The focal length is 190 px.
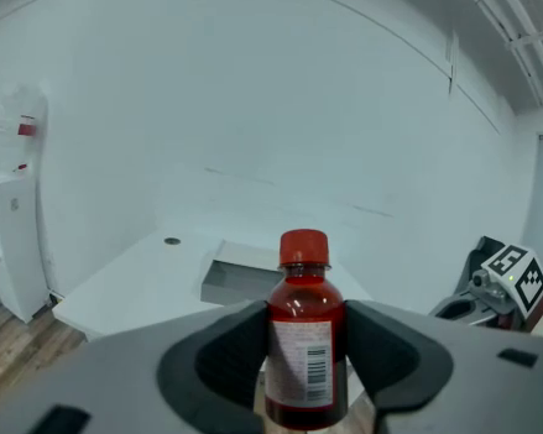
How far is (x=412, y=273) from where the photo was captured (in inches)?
38.21

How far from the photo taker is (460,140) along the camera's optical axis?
0.77m

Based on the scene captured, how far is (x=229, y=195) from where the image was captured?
2.514ft

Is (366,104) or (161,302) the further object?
(366,104)

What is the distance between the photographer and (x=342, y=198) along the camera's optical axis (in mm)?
808

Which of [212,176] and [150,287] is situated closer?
[150,287]

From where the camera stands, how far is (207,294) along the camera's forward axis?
428 millimetres

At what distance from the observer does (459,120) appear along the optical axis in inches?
29.03

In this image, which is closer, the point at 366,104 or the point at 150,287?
the point at 150,287

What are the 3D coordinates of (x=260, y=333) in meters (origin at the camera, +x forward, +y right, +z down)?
(0.083, -0.007, 0.057)

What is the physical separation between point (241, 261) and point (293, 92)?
681 millimetres

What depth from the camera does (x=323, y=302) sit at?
0.08m

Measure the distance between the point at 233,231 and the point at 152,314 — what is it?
0.49 metres

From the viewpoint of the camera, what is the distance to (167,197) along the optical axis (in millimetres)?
746

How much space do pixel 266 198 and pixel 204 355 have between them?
0.74 m

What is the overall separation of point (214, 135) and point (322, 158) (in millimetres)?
454

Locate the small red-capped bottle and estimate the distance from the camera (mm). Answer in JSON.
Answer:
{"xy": [306, 344], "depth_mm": 76}

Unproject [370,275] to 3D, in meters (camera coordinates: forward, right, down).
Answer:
(0.933, 0.551, 0.337)
